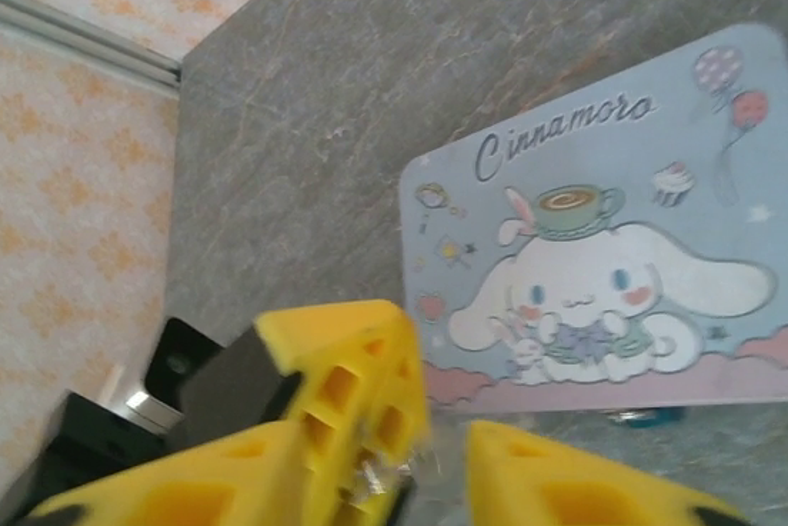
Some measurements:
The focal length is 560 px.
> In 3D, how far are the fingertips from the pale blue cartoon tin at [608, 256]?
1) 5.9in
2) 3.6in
1
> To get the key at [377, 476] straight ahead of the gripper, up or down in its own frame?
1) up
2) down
2
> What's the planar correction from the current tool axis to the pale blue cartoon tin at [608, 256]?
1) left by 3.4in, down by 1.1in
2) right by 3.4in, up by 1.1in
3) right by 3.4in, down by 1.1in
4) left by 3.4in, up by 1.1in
3
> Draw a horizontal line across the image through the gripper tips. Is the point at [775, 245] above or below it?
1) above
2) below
1
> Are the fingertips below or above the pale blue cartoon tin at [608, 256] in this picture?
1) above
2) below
2
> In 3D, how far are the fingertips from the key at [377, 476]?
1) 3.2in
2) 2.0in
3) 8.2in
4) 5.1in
2
